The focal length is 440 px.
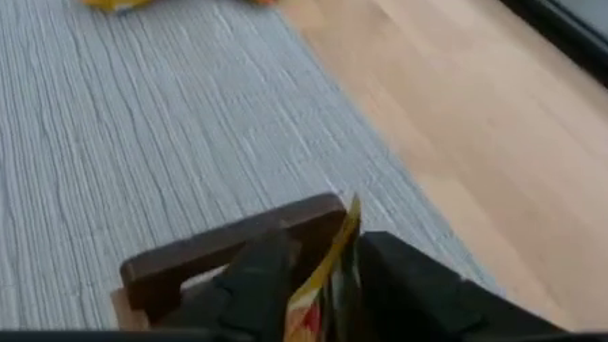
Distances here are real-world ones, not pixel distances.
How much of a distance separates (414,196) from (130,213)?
135 mm

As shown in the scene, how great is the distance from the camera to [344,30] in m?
0.307

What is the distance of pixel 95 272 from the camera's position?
0.566 ft

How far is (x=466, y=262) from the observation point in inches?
7.98

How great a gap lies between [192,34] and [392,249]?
0.231 m

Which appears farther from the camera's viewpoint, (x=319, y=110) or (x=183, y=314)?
(x=319, y=110)

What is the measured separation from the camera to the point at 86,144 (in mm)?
211

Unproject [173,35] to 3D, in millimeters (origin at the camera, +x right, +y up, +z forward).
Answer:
(-83, 86, 274)

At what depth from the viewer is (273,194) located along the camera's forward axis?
210 mm

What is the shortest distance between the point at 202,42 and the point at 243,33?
2.9 cm

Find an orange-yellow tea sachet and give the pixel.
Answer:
(334,251)

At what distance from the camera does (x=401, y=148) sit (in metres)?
0.242

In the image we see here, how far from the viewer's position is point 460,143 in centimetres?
25.2

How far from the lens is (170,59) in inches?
10.23

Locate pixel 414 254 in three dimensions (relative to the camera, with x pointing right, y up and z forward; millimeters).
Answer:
(22, -16, 89)

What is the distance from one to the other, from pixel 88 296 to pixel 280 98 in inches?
5.62

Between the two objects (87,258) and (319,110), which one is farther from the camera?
(319,110)

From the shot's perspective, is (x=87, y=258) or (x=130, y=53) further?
(x=130, y=53)
